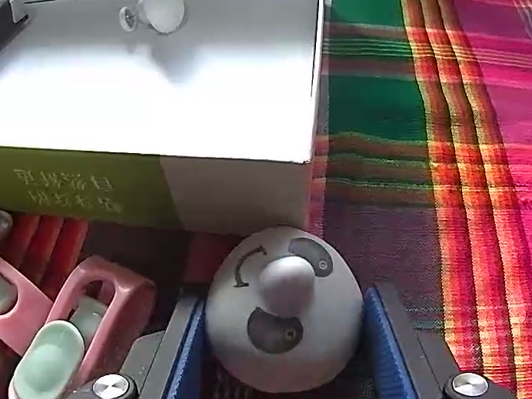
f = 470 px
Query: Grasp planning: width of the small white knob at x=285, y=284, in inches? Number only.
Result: 0.5
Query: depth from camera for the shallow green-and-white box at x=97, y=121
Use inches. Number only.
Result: 6.8
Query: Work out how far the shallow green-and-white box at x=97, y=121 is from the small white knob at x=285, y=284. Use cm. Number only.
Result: 11.1
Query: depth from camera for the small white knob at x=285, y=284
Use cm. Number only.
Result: 10.3
